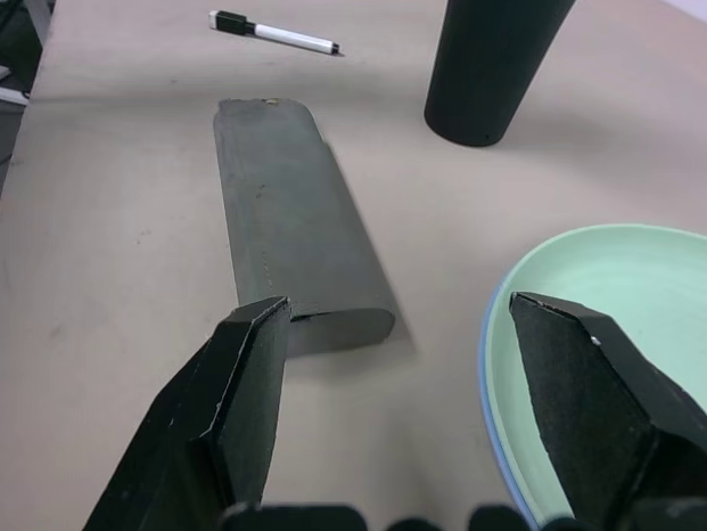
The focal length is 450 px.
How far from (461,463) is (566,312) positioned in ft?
0.332

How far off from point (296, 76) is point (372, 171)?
0.378 feet

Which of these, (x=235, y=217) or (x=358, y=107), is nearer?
(x=235, y=217)

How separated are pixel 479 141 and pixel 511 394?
0.182 m

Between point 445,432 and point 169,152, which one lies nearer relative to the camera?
point 445,432

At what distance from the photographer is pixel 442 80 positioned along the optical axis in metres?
0.277

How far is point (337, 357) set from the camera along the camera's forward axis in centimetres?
18.3

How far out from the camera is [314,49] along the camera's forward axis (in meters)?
0.356

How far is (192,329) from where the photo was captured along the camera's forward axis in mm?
183

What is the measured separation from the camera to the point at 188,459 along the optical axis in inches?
2.36

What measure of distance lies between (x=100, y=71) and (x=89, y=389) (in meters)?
0.237

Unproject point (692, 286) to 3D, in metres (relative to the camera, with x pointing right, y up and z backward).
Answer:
(0.166, -0.010, -0.219)

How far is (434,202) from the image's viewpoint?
10.02 inches

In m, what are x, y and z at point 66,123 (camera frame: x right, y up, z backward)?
(-0.168, 0.083, -0.259)

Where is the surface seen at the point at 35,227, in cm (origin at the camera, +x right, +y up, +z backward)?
(-14.8, 1.8, -20.5)

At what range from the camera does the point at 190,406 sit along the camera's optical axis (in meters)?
0.065

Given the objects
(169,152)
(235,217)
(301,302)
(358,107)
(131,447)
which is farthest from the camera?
(358,107)

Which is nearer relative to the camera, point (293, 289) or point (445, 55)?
point (293, 289)

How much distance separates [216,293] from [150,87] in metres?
0.180

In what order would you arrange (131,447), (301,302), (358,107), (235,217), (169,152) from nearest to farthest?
1. (131,447)
2. (301,302)
3. (235,217)
4. (169,152)
5. (358,107)

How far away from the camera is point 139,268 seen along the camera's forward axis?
0.199m

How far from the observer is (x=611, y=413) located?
6.8 cm

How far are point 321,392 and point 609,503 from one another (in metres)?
0.117
